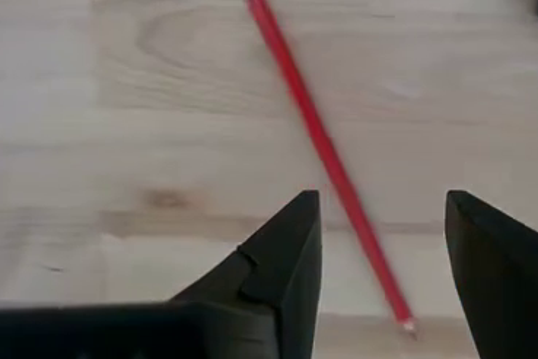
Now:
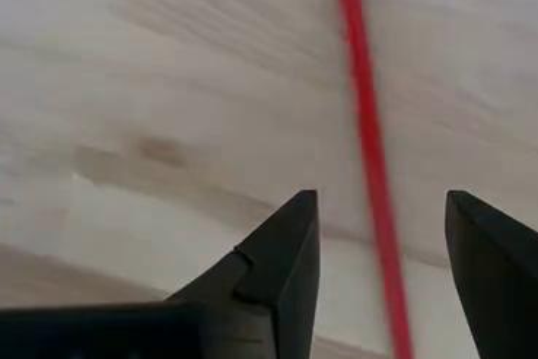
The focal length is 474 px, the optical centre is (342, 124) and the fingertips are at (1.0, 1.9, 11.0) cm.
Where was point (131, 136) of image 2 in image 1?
[141, 194]
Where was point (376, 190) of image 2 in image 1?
[342, 186]
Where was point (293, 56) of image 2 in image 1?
[245, 99]
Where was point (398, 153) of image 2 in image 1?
[350, 153]
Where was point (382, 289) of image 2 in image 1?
[369, 263]
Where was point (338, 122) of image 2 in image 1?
[295, 141]
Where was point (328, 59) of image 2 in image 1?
[272, 94]
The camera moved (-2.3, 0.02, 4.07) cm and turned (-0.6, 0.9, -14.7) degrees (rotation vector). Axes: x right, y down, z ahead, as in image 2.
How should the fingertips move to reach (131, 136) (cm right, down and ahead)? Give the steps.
In image 1: (141, 194)
Lens distortion: small, but the point shifts too little to triangulate reliably
Depth ≈ 16.7 cm
Right of the camera = (x − centre x) × depth ÷ focal length = (131 − 342) × 16.7 ÷ 474 = -7.4 cm
Down from the camera = (y − centre y) × depth ÷ focal length = (136 − 124) × 16.7 ÷ 474 = 0.4 cm
Offset = (right, down, depth) − fingertips = (-7.4, 0.4, 16.7) − (1.0, 1.9, 11.0) = (-8.4, -1.5, 5.7) cm
Is that point where the fingertips would close? no
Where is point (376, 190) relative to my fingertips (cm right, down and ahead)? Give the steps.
In image 1: (342, 186)
Lens distortion: small
With the camera's turn undone = (342, 186) rotated by (0.6, -0.9, 14.7) degrees = (320, 178)
Disparity in x = 320 − 376 = -56 px
Pixels from centre = 320 − 342 = -22 px
Depth = (focal length × move right − pixels from centre × move ahead) ÷ disparity = (474 × (-2.3) − (-22) × 4.07) ÷ (-56) = (-1090.2 − (-89.54)) ÷ (-56) = -1000.66 ÷ (-56) = 17.9 cm
Right of the camera = (x − centre x) × depth ÷ focal length = (376 − 342) × 17.9 ÷ 474 = 1.3 cm
Down from the camera = (y − centre y) × depth ÷ focal length = (190 − 124) × 17.9 ÷ 474 = 2.5 cm
Offset = (right, down, depth) − fingertips = (1.3, 2.5, 17.9) − (1.0, 1.9, 11.0) = (0.3, 0.6, 6.9) cm
Is that point where the fingertips would close? no
